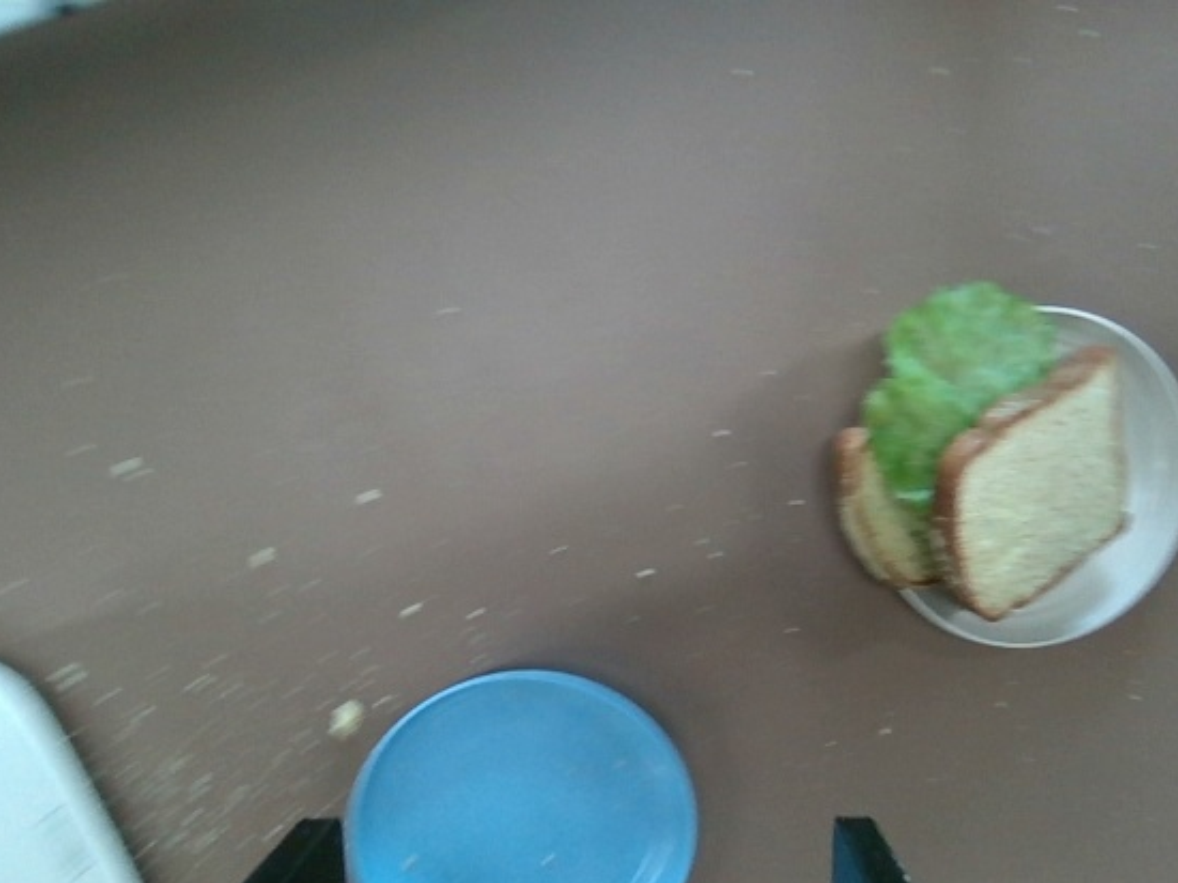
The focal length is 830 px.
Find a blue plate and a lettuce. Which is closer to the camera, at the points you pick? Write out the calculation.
Blue plate: pixel (524, 822), depth ≈ 49.6 cm
Lettuce: pixel (971, 343), depth ≈ 43.2 cm
Comparison: 43.2 < 49.6
Closer: lettuce
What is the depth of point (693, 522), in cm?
48.5
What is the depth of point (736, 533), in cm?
48.9
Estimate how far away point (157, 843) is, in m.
0.48
